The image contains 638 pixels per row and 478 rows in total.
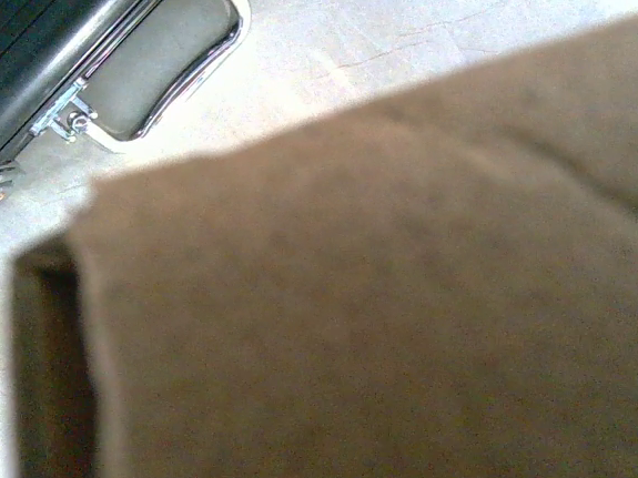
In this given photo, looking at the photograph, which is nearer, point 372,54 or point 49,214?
point 49,214

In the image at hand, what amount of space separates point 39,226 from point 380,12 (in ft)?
0.73

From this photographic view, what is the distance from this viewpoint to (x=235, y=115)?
0.800 ft

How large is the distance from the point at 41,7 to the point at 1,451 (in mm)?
250

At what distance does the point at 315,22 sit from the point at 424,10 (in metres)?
0.07

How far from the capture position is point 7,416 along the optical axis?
0.821 ft

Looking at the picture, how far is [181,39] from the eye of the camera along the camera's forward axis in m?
0.23

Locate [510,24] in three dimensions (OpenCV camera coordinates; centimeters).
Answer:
(12.0, -13.4, 27.4)

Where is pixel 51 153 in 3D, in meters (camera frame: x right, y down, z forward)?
(-0.139, -0.044, 0.224)

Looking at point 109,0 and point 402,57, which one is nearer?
point 109,0

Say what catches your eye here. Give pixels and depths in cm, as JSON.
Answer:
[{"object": "metal handle", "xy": [190, 80], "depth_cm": 23.1}, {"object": "black case", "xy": [33, 36], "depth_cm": 15.7}]

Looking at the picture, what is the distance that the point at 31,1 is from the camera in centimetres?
15.5

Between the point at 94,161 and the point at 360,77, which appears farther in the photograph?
the point at 360,77

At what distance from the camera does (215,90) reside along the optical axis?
0.24m

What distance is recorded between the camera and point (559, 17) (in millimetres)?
282

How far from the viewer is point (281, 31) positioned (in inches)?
9.43

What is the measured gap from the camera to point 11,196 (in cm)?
22.4

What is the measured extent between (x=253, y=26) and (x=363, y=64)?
2.59 inches
